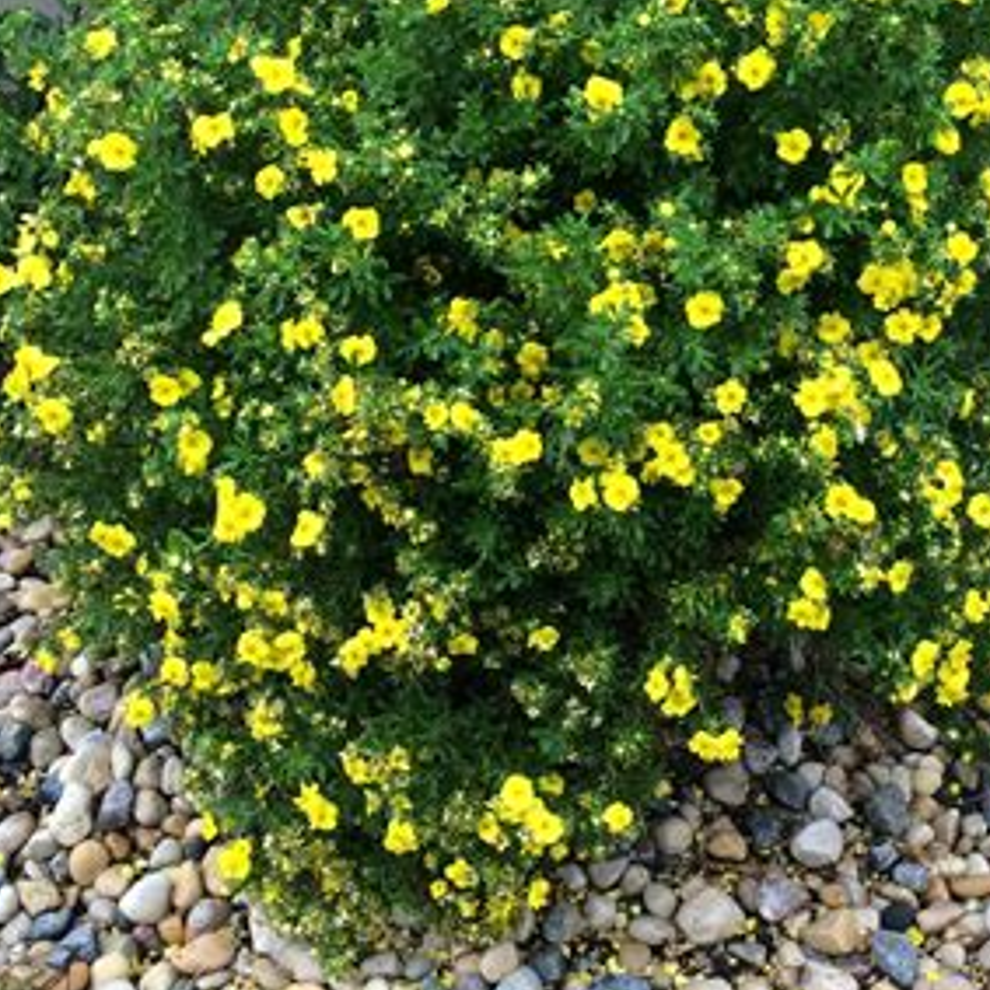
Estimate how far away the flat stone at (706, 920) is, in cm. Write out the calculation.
Opposite edges: (675, 918), (746, 918)
True size ≈ 8.2 cm
Size in the image = 746 − 675 = 71 px
Focal length ≈ 1910 px
Distance from the camera = focal length × true size / size in the image = 1910 × 8.2 / 71 = 220.6 cm
